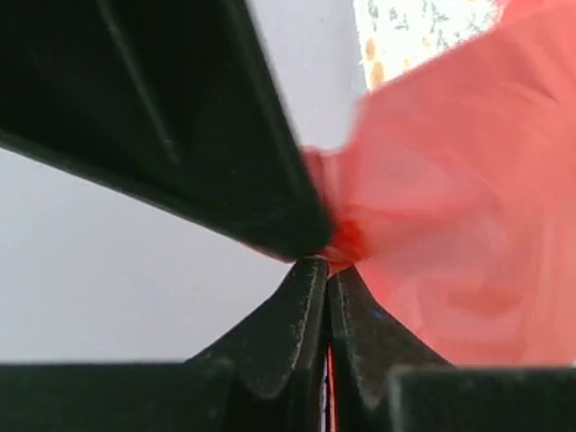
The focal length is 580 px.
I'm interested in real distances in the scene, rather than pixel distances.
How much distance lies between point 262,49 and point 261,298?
0.544 meters

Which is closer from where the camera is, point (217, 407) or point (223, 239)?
point (217, 407)

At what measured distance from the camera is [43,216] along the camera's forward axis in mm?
602

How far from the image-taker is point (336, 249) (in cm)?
13.7

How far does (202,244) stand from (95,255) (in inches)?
4.30

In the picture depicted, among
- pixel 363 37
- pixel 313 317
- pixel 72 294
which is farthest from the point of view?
pixel 363 37

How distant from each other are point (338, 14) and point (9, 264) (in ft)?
1.595

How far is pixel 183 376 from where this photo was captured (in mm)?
34

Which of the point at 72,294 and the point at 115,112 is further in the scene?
the point at 72,294

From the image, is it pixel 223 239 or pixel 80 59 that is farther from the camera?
pixel 223 239

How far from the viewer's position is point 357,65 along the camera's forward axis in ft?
2.414

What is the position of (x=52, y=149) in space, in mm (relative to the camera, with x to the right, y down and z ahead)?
(-44, -12, 110)

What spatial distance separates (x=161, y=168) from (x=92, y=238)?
52.3 cm

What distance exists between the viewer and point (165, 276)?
2.040 feet

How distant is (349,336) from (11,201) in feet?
1.917

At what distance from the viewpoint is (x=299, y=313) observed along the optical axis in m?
0.099

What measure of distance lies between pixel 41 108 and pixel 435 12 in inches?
20.16

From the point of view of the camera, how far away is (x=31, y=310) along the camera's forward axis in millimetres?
582

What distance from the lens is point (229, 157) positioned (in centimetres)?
11.9

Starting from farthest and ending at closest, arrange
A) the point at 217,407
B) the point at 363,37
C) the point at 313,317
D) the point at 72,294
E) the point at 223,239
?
the point at 363,37, the point at 223,239, the point at 72,294, the point at 313,317, the point at 217,407

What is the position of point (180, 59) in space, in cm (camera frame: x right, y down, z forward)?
(-2.0, -3.0, 11.1)

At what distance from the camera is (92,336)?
59.1cm

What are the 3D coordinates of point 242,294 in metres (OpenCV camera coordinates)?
(-0.048, 0.084, 0.638)
